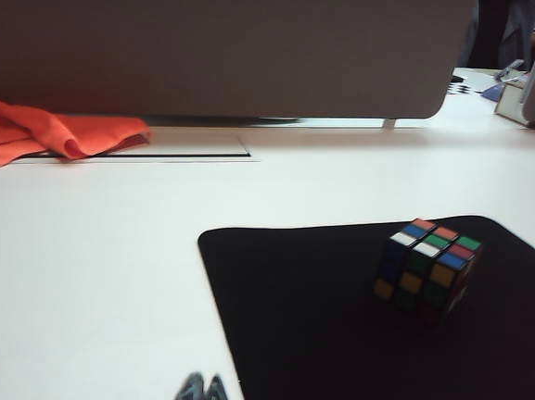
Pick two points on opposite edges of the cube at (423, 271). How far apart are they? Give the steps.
Real size ≈ 7.8 cm
Edges: (408, 311), (441, 226)
Apparent size = √((441 − 408)² + (311 − 226)²) = 91 px
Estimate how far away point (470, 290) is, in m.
0.39
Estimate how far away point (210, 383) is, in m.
0.28
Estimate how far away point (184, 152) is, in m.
0.62
